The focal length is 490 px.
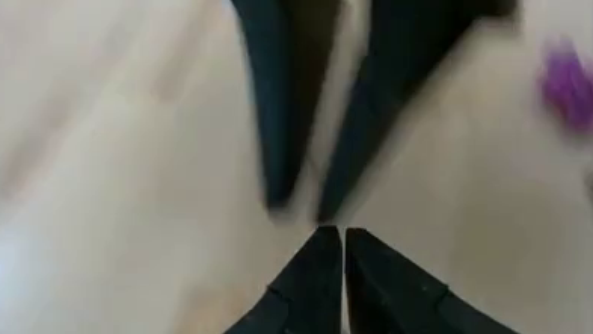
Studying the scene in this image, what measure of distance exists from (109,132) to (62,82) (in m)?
0.05

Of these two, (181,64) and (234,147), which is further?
(181,64)

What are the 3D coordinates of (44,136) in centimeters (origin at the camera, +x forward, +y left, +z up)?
(23.0, 11.9, 1.4)

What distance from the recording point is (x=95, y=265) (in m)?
0.19

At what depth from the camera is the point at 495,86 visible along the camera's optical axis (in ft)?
0.66

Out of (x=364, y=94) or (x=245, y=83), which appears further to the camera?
(x=245, y=83)

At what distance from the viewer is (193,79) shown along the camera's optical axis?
0.23 meters

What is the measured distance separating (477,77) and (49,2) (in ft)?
0.80

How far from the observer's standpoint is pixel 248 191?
0.20 meters

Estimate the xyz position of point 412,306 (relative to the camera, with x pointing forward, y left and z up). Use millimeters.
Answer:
(69, -16, -20)

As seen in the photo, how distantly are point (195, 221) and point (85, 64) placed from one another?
119 mm

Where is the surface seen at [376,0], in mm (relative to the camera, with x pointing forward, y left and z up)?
(108, -18, 37)

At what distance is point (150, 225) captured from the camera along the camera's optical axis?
195mm

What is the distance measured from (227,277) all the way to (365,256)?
9.9 centimetres

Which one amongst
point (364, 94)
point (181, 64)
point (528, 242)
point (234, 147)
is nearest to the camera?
point (364, 94)

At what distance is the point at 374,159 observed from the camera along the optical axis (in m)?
0.12

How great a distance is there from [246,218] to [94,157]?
0.264ft

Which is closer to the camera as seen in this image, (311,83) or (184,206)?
(311,83)

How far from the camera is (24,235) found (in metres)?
0.20

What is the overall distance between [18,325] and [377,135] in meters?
0.15

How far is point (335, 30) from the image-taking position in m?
0.15

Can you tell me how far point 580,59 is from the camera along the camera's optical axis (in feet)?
0.65

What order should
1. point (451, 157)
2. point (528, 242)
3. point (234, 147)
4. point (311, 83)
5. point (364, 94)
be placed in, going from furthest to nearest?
1. point (234, 147)
2. point (451, 157)
3. point (528, 242)
4. point (311, 83)
5. point (364, 94)
